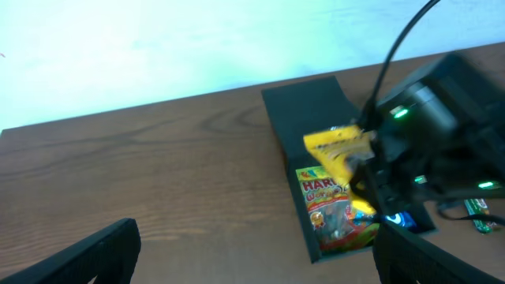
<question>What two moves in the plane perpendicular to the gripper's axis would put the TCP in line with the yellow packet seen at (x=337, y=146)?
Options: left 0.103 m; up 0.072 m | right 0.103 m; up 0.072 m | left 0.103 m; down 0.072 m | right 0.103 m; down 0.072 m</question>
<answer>right 0.103 m; down 0.072 m</answer>
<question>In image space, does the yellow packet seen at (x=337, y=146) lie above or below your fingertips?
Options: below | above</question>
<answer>above</answer>
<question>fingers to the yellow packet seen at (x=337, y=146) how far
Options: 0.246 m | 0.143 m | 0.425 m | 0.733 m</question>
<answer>0.246 m</answer>
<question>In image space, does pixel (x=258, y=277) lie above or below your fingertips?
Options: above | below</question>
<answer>below</answer>
